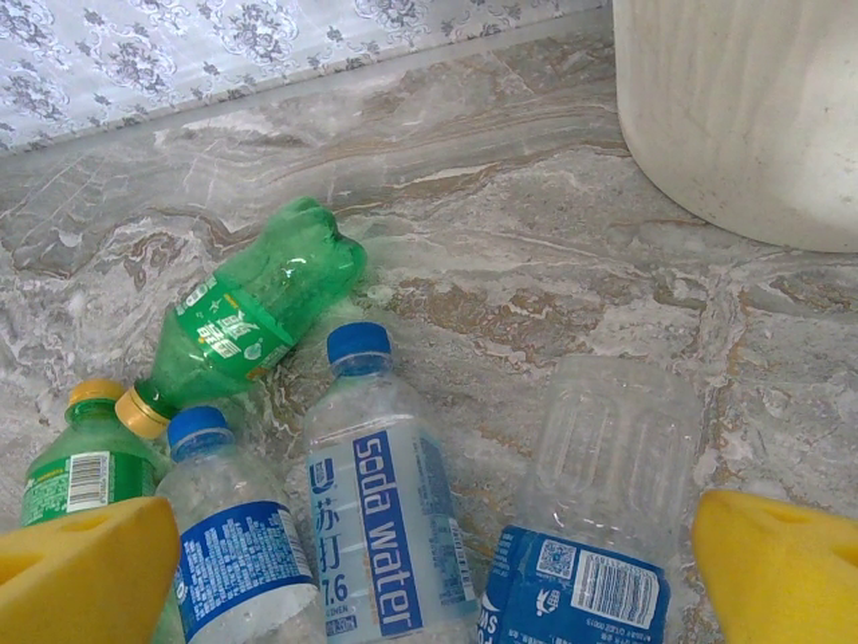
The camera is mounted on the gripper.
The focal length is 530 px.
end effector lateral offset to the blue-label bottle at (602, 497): 6.0 cm right.
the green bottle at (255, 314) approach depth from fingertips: 18.0 cm.
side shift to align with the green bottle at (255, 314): 9.2 cm left.
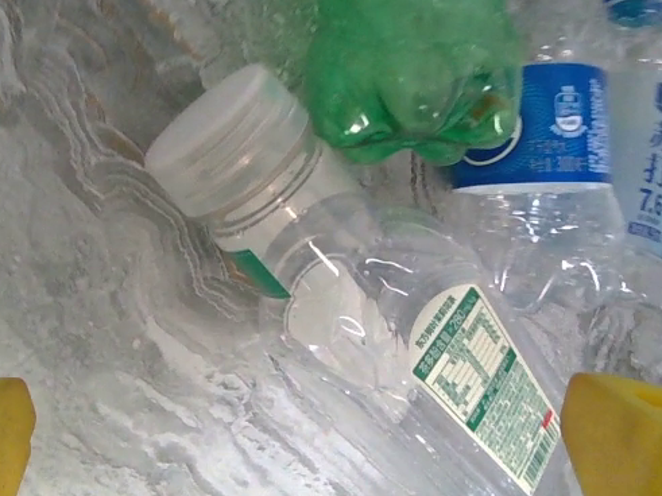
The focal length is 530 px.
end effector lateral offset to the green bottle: 3.1 cm right.
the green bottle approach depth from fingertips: 7.6 cm.
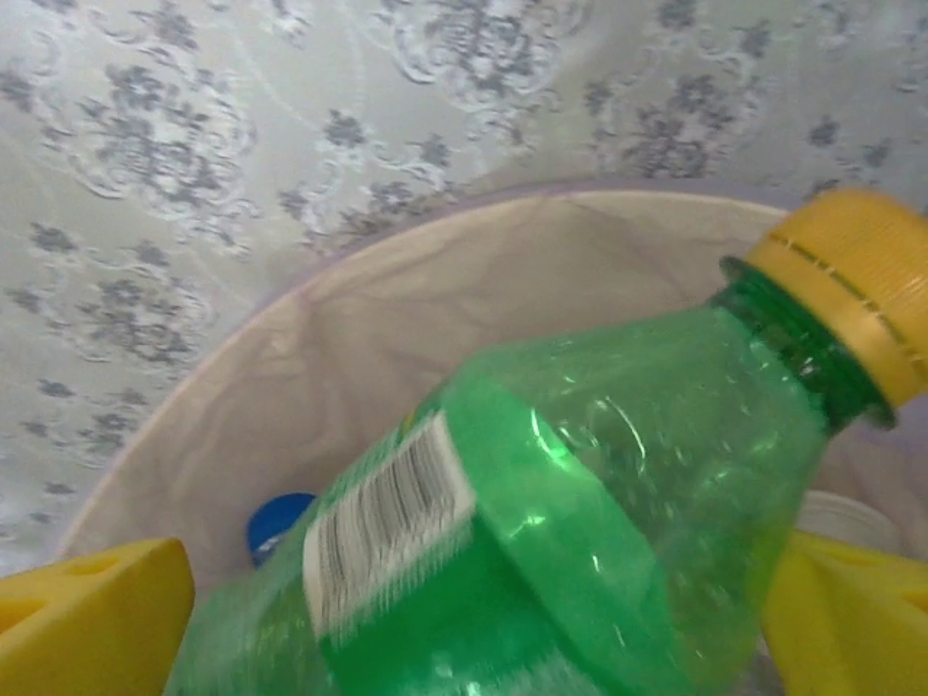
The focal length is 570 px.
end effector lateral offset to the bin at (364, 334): 4.1 cm left.
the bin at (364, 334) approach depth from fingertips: 14.0 cm.
